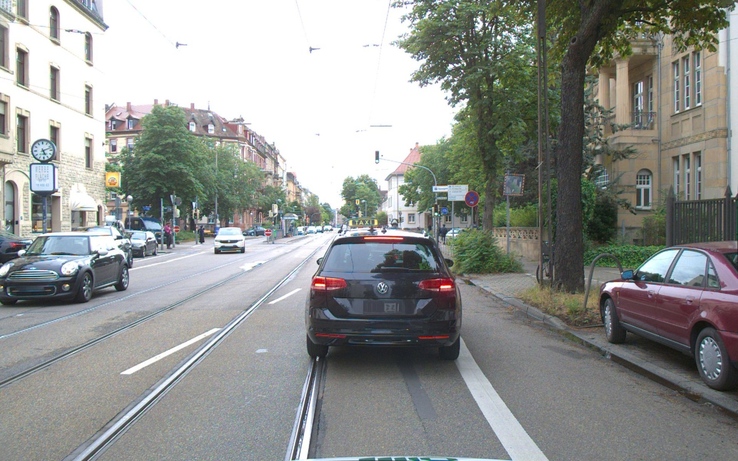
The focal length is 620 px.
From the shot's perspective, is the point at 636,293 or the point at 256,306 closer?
the point at 636,293

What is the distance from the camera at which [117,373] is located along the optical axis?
6482mm

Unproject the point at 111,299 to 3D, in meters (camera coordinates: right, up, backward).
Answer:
(-5.79, -1.51, -13.63)

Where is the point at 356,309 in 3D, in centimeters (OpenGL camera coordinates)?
(-19, -80, -630)

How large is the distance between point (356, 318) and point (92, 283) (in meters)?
8.90

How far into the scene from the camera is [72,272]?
42.0ft

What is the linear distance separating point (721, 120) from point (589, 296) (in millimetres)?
17210

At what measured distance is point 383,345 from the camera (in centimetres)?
632

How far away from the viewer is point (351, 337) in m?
6.25

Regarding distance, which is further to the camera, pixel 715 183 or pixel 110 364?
pixel 715 183

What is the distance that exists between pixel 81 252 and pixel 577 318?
10519 millimetres

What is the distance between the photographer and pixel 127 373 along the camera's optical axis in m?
6.48

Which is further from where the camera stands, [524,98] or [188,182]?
[188,182]

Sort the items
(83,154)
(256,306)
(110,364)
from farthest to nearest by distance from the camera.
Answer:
(83,154), (256,306), (110,364)

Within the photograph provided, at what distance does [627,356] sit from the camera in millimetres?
8017

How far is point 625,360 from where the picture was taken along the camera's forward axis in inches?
331

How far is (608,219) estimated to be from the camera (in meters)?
28.8

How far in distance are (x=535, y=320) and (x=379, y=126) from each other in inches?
1431

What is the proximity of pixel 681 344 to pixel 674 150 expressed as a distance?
23.0 meters

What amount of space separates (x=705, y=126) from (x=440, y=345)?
76.5ft

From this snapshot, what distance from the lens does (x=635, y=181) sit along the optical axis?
94.2 ft

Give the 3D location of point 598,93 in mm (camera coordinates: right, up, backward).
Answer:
(11144, 6323, -30925)

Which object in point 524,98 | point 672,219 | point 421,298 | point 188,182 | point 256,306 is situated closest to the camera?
point 421,298
